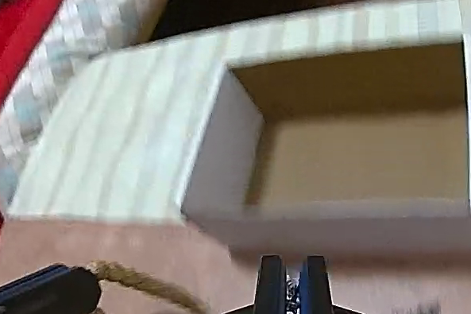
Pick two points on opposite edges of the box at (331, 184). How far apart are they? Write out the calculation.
True span ≈ 13.9 cm
Edge pixels: (330, 53), (332, 256)
Span in pixels = √((332 - 330)² + (256 - 53)²) = 203 px
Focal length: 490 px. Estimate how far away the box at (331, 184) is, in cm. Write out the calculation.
Distance = focal length · true span / span in pixels = 490 · 13.9 / 203 = 33.6 cm
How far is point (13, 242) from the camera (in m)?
0.455
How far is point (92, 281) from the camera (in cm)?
17.7
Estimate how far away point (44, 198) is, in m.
0.472
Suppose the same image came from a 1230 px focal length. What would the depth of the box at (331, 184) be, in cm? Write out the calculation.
Distance = focal length · true span / span in pixels = 1230 · 13.9 / 203 = 84.2 cm
